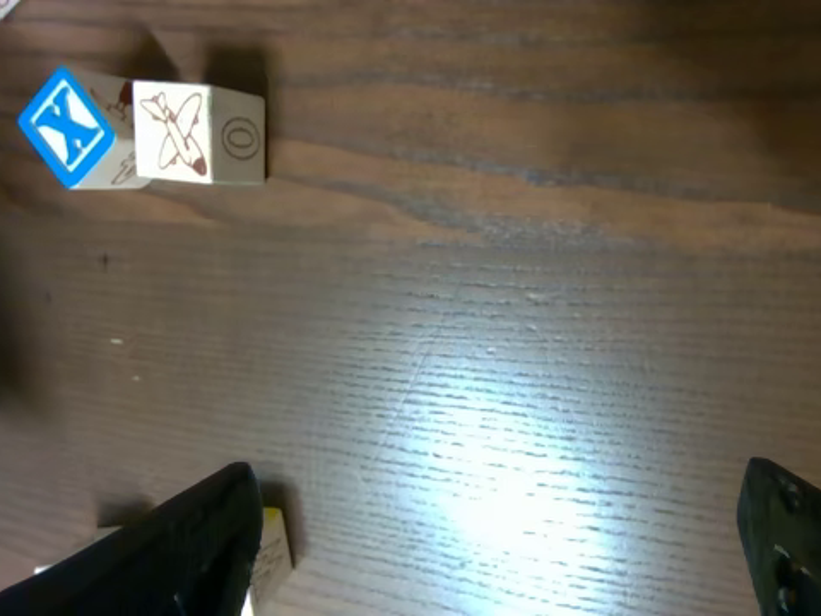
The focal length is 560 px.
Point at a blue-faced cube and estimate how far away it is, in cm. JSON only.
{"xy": [77, 113], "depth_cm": 18.1}
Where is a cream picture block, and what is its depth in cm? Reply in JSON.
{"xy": [199, 130], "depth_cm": 17.3}
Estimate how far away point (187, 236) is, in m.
0.217
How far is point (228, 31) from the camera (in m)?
0.195
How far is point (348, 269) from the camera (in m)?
0.204
